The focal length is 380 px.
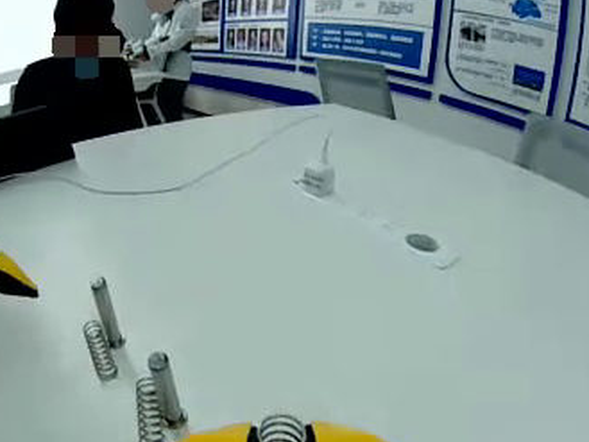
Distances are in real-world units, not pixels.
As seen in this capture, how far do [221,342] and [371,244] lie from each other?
213mm

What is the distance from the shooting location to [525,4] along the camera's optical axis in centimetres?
146.1

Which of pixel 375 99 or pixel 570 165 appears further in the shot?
pixel 375 99

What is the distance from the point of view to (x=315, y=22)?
8.606 ft

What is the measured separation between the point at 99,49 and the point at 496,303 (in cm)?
115.2

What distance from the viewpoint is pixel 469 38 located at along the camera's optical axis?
1.790m

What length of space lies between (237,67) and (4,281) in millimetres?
3714

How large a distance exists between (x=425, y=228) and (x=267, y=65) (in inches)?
122.82

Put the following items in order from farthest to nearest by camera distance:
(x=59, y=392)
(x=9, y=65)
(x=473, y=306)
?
1. (x=9, y=65)
2. (x=473, y=306)
3. (x=59, y=392)

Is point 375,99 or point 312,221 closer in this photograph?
point 312,221

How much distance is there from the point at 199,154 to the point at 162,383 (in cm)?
53.1

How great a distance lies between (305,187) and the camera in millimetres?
517

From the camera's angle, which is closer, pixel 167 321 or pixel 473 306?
pixel 167 321

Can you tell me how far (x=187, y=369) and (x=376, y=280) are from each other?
196mm

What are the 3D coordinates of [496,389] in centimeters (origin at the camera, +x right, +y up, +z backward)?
(15.4, -12.3, -23.4)

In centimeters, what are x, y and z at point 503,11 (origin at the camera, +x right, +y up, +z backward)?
(112.0, 114.1, -157.1)

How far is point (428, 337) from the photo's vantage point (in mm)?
285

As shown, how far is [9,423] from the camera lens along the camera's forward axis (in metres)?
0.169

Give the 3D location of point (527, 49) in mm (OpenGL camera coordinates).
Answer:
(1212, 918, -1554)

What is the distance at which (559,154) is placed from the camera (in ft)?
2.424

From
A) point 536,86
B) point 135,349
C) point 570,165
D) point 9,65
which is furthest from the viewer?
point 9,65

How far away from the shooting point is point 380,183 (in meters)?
0.586

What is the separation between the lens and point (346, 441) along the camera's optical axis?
8.4cm
